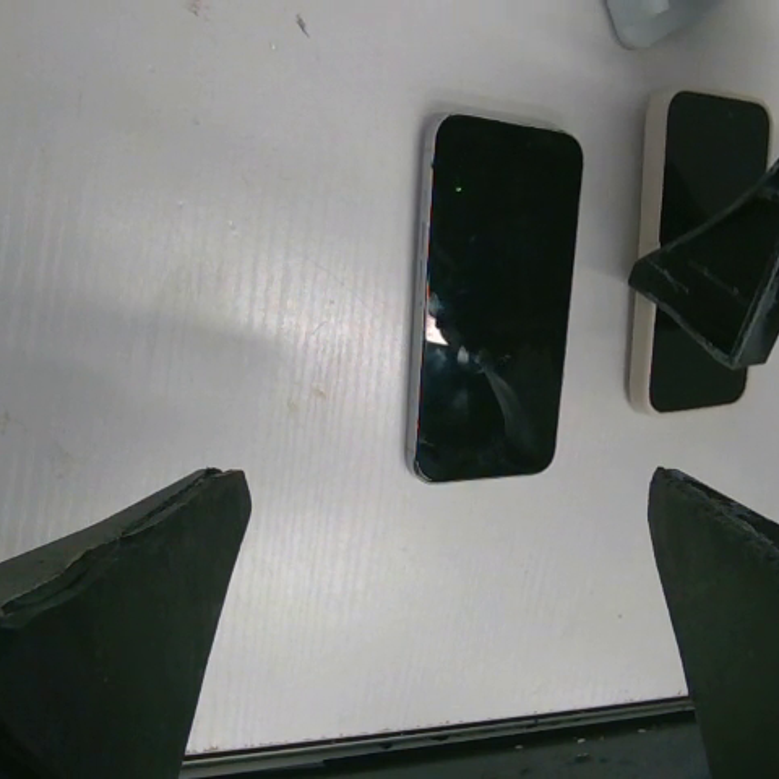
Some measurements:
Looking at the image, is the phone near (503,169) situated on the gripper's left or right? -> right
How far ahead of the fingertips, along the approach axis, is the phone near (503,169)? In cm, please. Just the number. -> 16.5
